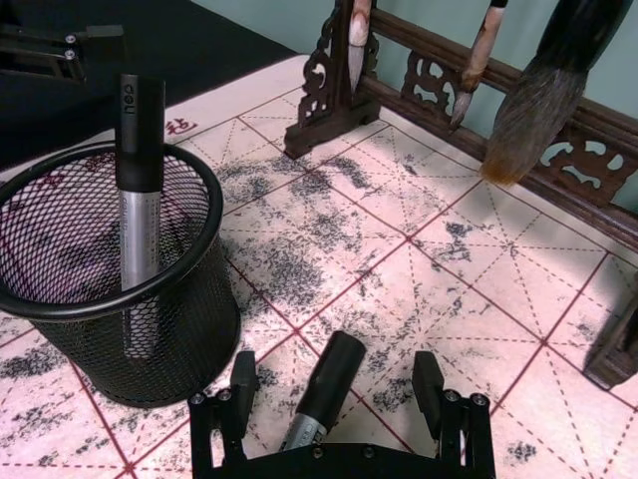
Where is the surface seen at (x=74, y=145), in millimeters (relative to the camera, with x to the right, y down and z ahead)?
(-200, -78, 321)

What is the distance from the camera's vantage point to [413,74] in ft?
0.834

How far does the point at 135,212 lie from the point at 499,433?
0.195 meters

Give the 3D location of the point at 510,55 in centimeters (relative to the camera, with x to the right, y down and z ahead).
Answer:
(15.0, -14.3, 30.1)

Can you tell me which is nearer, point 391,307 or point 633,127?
point 633,127

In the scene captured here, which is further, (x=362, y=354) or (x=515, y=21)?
(x=515, y=21)

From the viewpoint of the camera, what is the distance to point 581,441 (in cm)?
18.6

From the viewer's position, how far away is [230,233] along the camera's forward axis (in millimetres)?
262

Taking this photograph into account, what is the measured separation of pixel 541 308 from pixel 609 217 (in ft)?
0.208

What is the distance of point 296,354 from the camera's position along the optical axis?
0.209 meters

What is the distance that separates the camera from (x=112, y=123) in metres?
0.340

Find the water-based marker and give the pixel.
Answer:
[321,387]

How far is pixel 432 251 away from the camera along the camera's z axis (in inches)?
10.18

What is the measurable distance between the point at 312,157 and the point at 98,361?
0.219 m

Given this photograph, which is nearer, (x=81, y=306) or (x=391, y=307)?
(x=81, y=306)

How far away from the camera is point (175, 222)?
20.6cm

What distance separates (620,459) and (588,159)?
5.71 inches

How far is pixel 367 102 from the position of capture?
33.5 cm
